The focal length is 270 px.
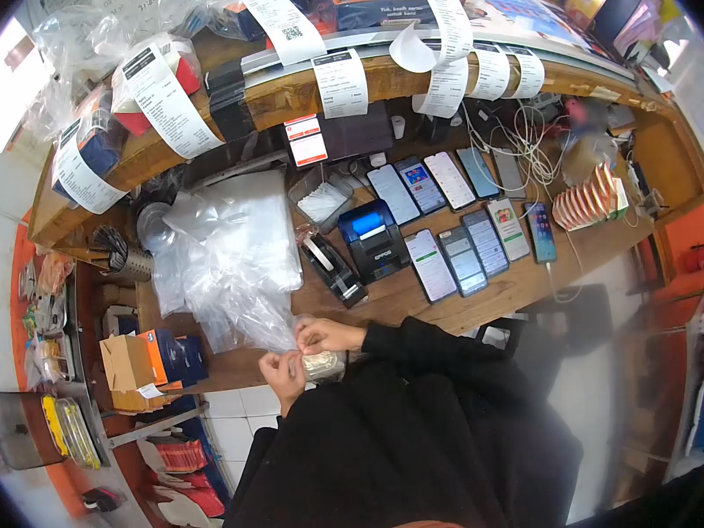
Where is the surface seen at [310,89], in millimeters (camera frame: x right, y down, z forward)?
(-49, -206, 271)

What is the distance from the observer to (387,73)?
27.0 centimetres

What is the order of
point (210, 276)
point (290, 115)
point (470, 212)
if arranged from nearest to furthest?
point (290, 115) < point (210, 276) < point (470, 212)

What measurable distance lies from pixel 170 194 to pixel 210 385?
1.689ft

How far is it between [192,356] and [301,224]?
1.370 ft

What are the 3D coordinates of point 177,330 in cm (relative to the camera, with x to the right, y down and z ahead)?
(-45.6, 17.8, 59.1)

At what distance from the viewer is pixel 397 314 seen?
0.57 m

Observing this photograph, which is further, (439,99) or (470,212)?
(470,212)

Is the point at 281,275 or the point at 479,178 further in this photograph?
the point at 479,178

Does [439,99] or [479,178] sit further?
[479,178]

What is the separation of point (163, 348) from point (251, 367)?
210 millimetres

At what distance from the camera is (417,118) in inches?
25.97

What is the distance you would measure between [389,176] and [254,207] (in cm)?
33.9

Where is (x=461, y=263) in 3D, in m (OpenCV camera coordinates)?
(0.255, -0.001, 0.596)

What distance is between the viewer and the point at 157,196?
23.66 inches

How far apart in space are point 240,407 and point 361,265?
129.0cm

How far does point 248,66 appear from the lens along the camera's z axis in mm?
244

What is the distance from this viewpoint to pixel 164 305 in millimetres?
601

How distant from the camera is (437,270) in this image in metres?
0.60

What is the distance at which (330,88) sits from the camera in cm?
26.4

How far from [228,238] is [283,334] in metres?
0.28

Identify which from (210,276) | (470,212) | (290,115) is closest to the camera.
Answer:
(290,115)

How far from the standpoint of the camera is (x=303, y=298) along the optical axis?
0.60m
